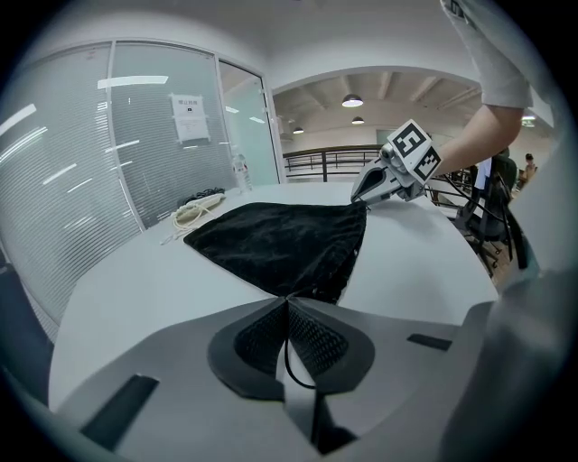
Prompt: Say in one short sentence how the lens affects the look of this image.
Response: The wide fisheye-style lens bends straight lines and leaves the corners dark.

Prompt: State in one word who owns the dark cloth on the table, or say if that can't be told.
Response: Unknown

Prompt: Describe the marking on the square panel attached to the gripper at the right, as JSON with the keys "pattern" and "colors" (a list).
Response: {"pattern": "blocky square fiducial-style markers", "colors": ["black", "white"]}

Prompt: What's the spatial distance between the spot at (280, 244) and the point at (253, 141)? I need it in metres. A rough figure will do.
Response: Approx. 2.1 metres

Prompt: I need to know: is the point at (327, 128) nearer the camera than the spot at (280, 244) is? Write 1 for yes and 0 for no.
Response: 0

